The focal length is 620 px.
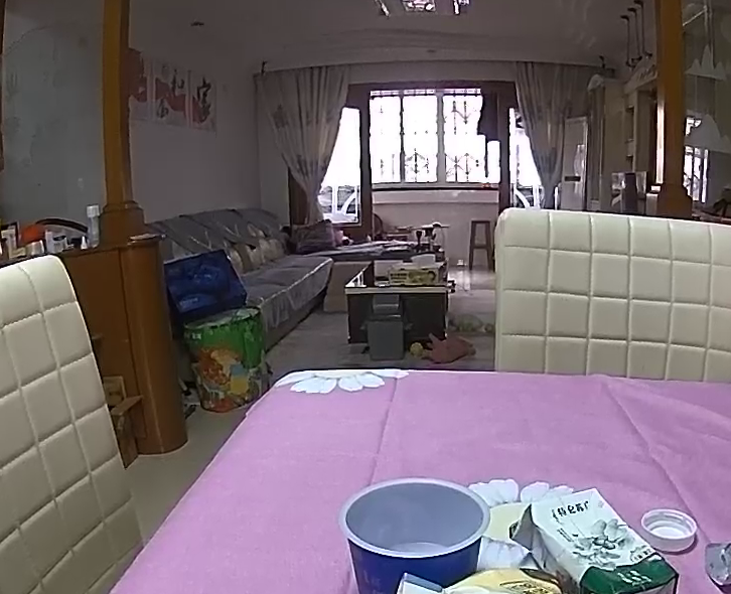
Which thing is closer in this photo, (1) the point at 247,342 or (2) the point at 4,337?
(2) the point at 4,337

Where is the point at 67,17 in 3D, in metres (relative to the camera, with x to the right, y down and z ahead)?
(-1.573, -1.601, 2.822)

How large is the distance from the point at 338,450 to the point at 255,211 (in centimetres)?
539.1

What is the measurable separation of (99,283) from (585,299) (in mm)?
2002

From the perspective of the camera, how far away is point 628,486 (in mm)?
452

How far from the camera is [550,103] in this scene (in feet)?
17.958

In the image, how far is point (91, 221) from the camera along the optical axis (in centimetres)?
237.0

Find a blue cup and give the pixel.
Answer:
[416,546]

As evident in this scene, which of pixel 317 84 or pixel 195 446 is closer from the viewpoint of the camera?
pixel 195 446

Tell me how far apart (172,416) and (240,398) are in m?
0.471

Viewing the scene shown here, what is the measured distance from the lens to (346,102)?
5818mm

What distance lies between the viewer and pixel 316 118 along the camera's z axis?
5890mm

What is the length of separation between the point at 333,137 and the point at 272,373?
3186 millimetres

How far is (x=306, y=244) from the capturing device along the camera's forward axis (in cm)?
583.1

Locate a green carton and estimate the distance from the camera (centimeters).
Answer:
(602,579), 27.8 centimeters

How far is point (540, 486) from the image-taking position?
1.515 ft

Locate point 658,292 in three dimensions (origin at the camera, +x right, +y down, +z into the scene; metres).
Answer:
(0.436, -0.025, 0.867)

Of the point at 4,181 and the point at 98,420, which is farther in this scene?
the point at 4,181

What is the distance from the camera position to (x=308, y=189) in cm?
597.8
